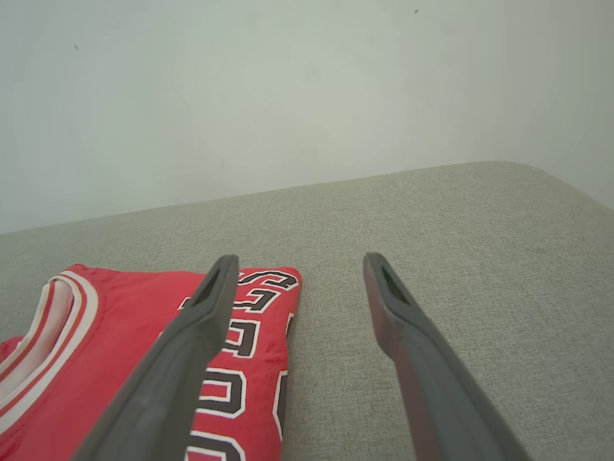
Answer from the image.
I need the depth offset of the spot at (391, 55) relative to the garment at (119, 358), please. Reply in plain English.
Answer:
The spot at (391, 55) is more remote from the camera than the garment at (119, 358) by 35.8cm.
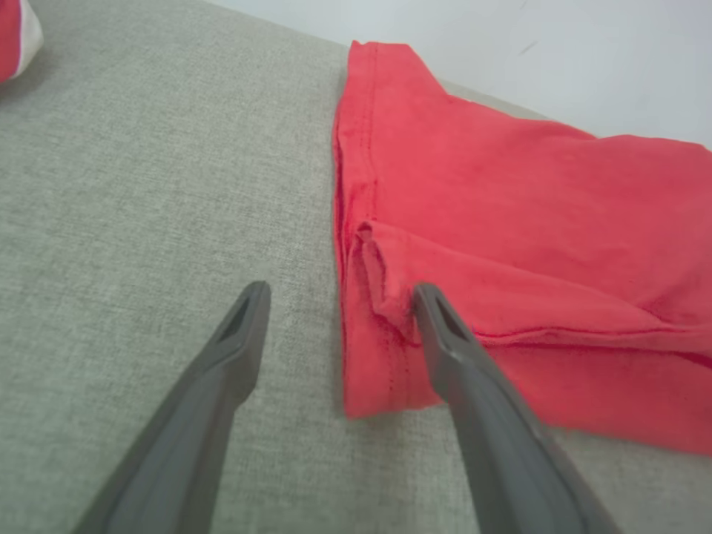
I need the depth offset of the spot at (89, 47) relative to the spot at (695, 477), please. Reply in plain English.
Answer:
The spot at (89, 47) is more remote from the camera than the spot at (695, 477) by 3.7cm.
